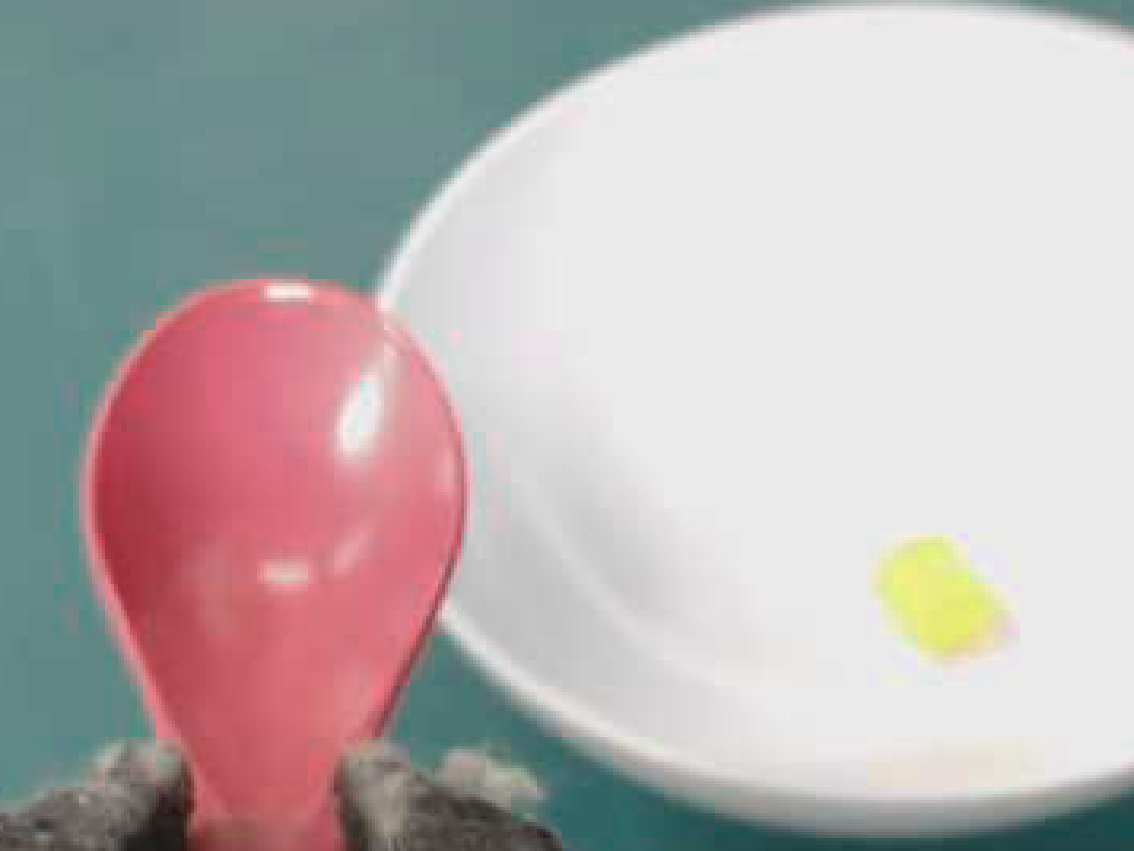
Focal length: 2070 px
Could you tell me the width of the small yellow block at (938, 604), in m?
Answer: Around 0.014 m, I'd say.
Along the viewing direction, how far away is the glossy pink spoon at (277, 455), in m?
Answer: 0.197 m from the camera.
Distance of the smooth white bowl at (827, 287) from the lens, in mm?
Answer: I'd say 362 mm.
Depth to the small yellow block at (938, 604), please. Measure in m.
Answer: 0.329 m from the camera.
